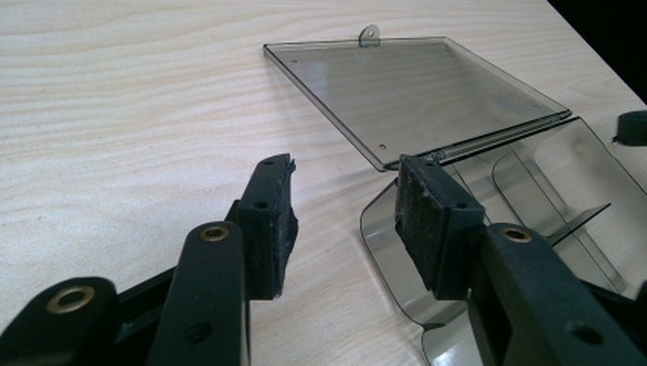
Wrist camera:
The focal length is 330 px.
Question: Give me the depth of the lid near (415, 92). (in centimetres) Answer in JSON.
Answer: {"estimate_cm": 25.2}

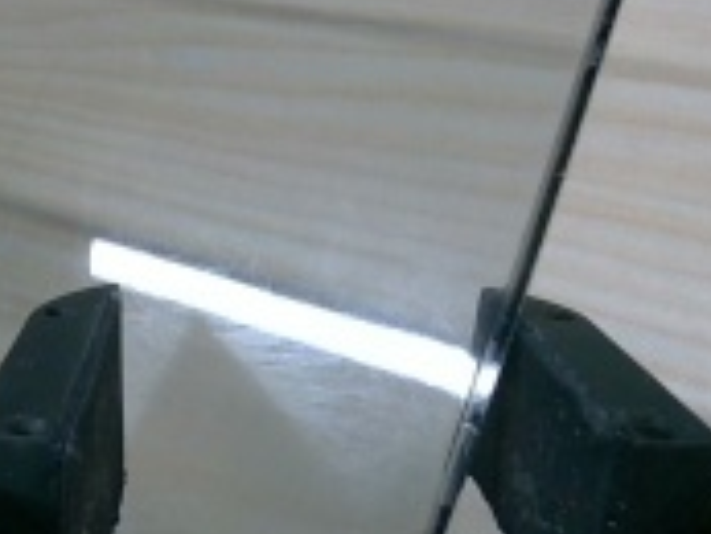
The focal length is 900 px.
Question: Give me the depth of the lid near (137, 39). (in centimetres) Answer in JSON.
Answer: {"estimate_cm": 23.3}

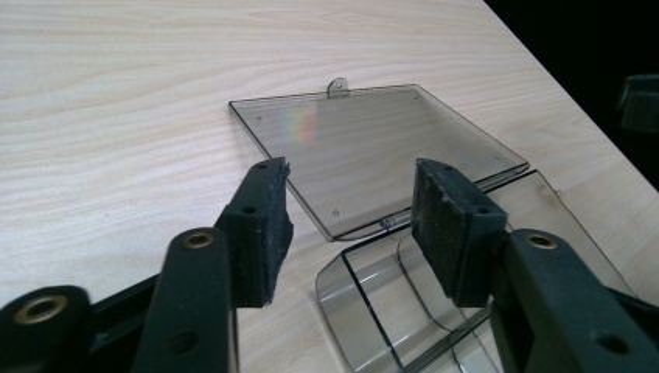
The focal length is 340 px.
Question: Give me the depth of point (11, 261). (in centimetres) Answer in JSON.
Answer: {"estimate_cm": 13.8}

